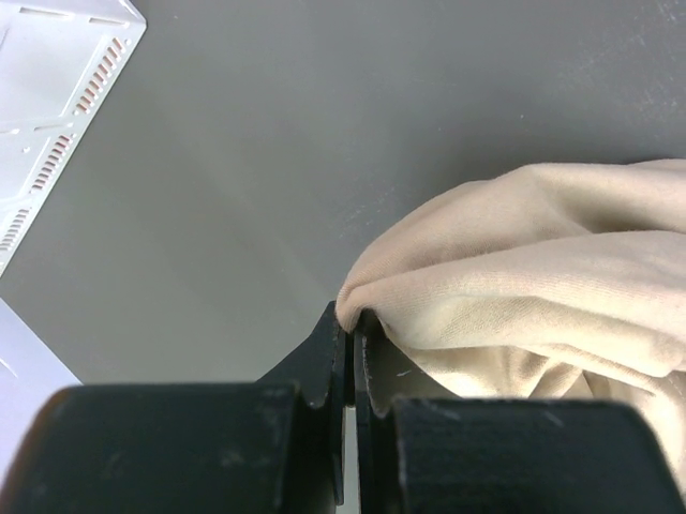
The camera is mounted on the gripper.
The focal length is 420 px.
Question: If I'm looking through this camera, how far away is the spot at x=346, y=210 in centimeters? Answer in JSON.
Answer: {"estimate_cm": 25.6}

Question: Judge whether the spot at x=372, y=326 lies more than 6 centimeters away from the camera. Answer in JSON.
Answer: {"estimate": true}

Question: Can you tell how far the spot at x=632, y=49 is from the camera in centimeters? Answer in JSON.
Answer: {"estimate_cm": 18.5}

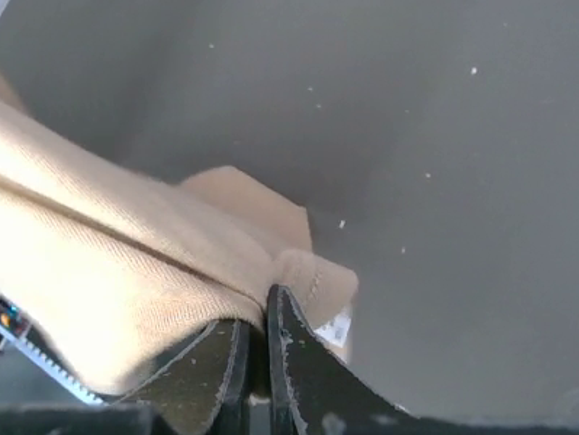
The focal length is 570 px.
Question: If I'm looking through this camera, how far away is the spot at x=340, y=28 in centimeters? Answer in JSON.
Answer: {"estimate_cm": 58.0}

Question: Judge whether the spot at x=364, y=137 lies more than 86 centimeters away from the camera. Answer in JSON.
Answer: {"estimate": false}

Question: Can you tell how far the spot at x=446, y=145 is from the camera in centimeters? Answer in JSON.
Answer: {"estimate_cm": 52.4}

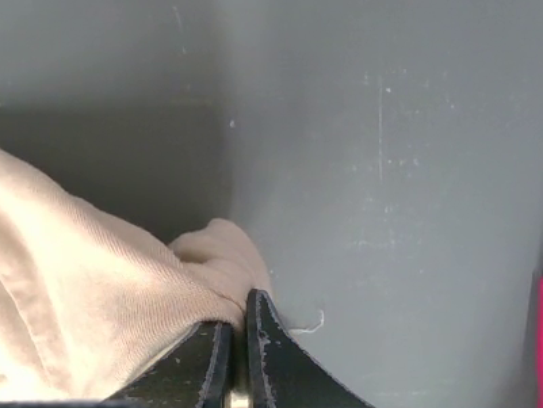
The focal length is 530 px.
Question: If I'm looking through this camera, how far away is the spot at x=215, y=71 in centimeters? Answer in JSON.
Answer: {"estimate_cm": 22.0}

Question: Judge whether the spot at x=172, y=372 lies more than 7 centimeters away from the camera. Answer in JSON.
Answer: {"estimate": true}

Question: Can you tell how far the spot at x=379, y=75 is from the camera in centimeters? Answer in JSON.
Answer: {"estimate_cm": 22.1}

